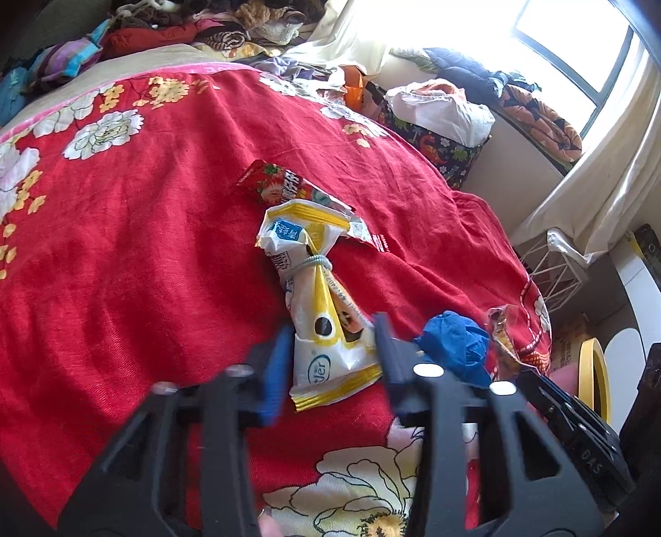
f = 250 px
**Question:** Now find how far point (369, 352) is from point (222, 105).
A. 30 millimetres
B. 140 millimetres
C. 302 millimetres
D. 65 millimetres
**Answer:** C.

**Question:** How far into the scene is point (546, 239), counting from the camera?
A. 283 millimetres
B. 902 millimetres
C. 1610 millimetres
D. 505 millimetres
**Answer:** B.

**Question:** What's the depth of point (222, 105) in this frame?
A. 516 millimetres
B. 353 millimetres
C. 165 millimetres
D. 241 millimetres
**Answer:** D.

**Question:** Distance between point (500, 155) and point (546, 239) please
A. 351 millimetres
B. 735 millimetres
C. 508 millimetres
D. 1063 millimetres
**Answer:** C.

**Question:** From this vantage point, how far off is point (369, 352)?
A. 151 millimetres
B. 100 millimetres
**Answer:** B.

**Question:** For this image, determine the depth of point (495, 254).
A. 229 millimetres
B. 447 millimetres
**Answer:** A.

